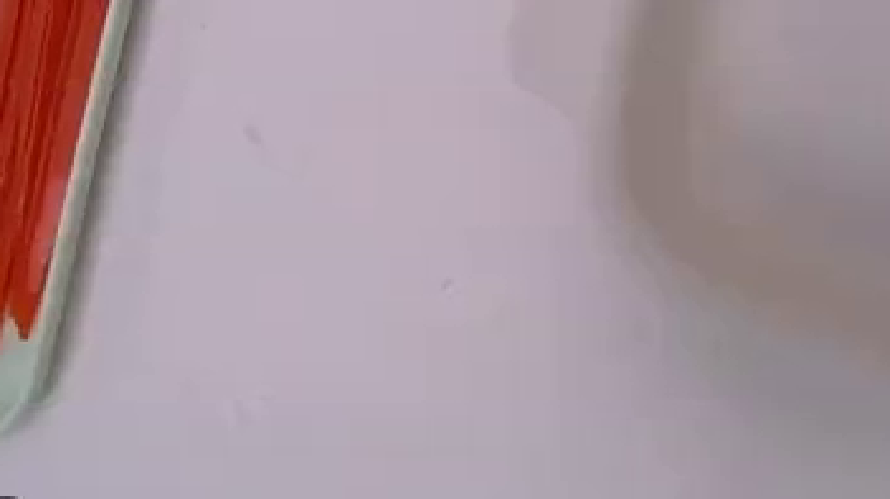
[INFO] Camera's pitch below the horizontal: 71°
